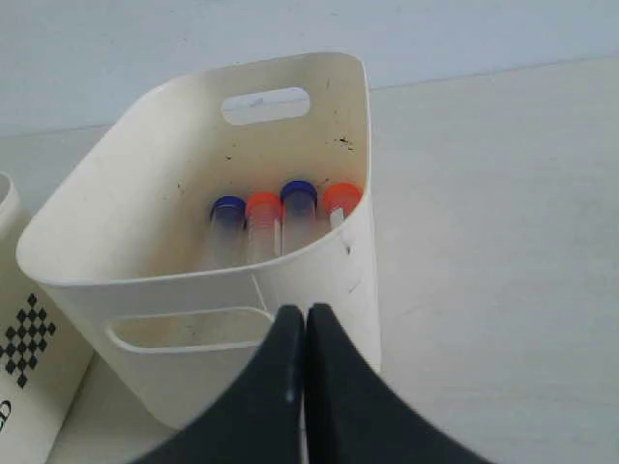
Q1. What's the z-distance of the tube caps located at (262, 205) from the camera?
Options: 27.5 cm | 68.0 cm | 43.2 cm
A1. 43.2 cm

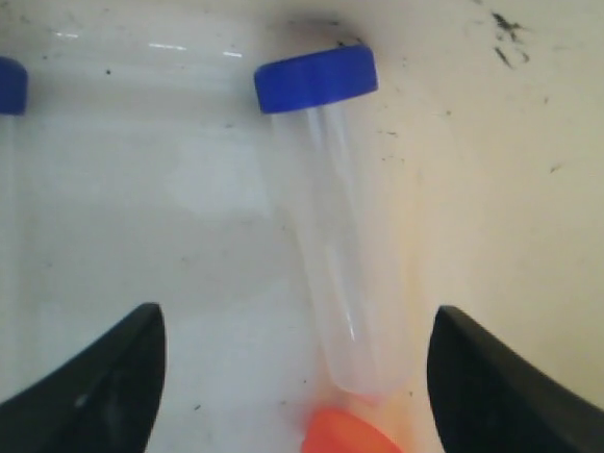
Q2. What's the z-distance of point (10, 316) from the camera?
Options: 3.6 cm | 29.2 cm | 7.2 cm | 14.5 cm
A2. 14.5 cm

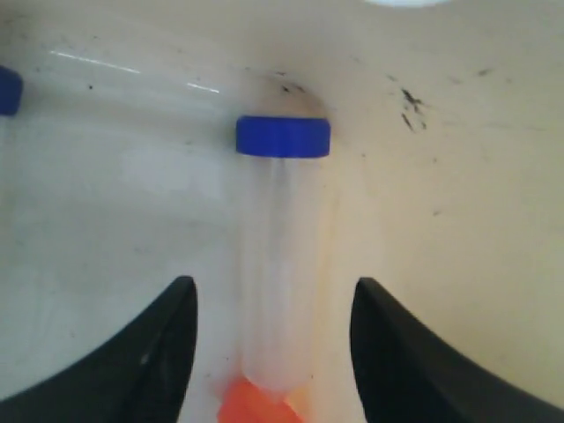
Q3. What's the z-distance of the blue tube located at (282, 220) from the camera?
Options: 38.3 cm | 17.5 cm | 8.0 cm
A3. 17.5 cm

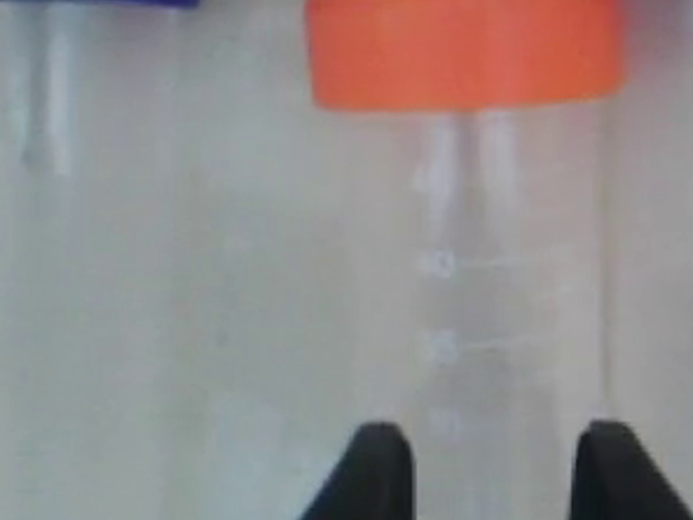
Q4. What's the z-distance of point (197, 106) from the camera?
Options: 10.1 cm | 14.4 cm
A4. 14.4 cm

